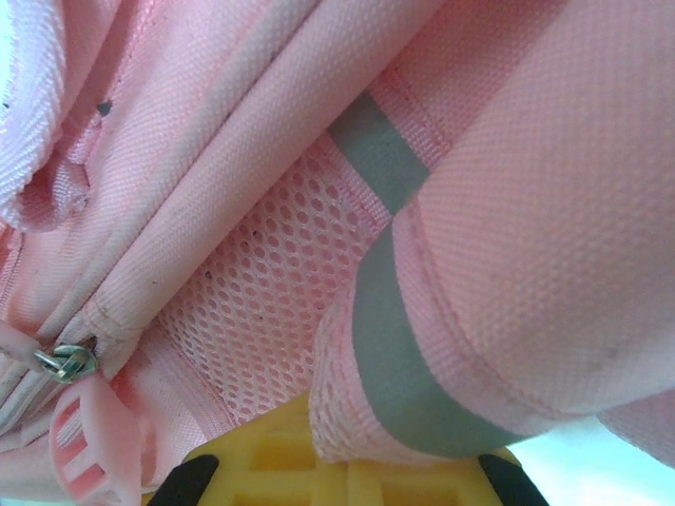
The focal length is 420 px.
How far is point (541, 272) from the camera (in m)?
0.043
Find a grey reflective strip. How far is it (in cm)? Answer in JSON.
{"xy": [411, 405], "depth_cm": 5.1}
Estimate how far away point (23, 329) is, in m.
0.094
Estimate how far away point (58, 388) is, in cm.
10.3
